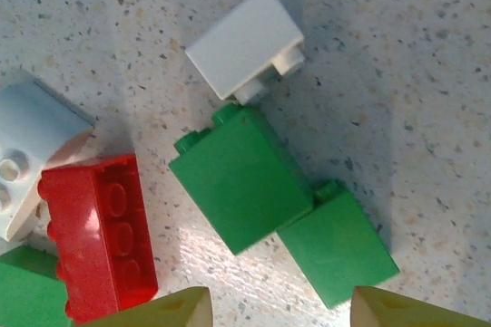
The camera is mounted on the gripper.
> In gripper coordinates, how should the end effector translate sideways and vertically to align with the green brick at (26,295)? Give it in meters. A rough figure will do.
Left: 0.11 m, down: 0.04 m.
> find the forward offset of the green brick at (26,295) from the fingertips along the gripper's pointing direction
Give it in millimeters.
42 mm.
